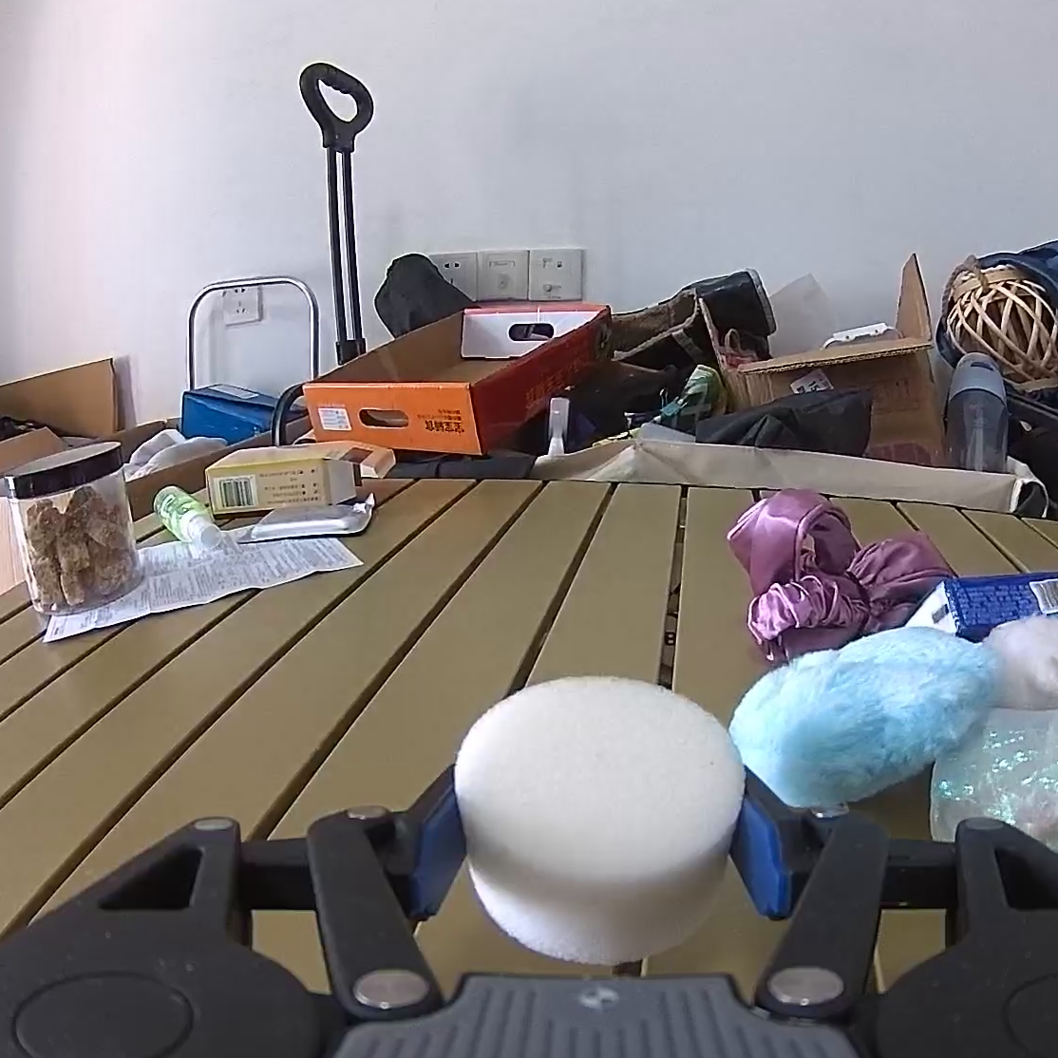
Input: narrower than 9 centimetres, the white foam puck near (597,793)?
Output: yep
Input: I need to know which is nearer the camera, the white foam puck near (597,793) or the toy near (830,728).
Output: the white foam puck
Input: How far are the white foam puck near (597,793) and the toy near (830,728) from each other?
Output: 3.4 inches
